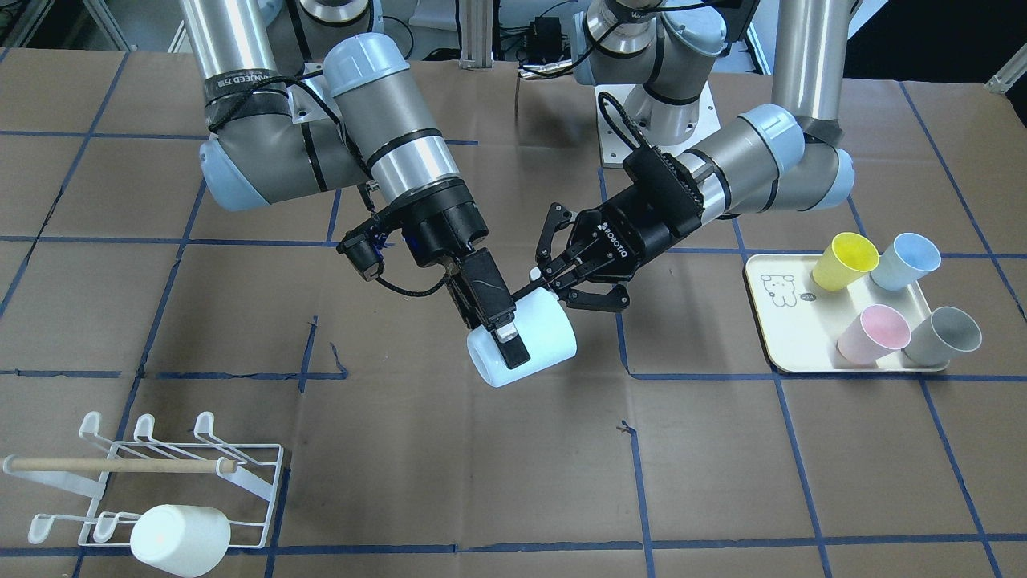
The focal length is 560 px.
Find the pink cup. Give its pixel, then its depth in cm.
(880, 331), 87.9 cm
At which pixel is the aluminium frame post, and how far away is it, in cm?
(476, 16), 109.3 cm
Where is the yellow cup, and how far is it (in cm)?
(848, 258), 93.5 cm
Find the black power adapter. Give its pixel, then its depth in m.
(548, 42), 2.210 m
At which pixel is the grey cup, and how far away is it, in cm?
(947, 334), 88.2 cm
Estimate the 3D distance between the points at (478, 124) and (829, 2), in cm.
65.5
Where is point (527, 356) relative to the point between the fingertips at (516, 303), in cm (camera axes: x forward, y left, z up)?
-5.2, -1.0, -4.6
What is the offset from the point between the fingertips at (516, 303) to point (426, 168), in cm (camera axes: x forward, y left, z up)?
-5.0, 8.0, 12.1
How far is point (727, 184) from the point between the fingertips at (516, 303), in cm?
23.6
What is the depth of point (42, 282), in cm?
90.2
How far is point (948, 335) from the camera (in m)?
0.880
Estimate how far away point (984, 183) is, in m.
1.099
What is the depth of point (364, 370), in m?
0.852
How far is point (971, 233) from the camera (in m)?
1.041
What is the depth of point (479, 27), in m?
1.109
